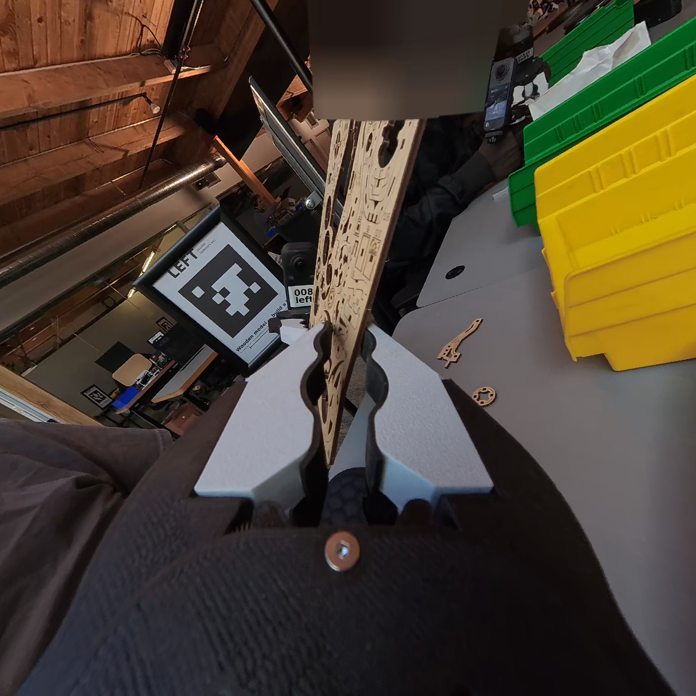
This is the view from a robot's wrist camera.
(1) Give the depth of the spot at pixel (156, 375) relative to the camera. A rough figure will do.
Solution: 3.4 m
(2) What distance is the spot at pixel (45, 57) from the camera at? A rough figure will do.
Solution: 2.7 m
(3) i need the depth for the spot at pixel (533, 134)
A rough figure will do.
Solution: 0.5 m
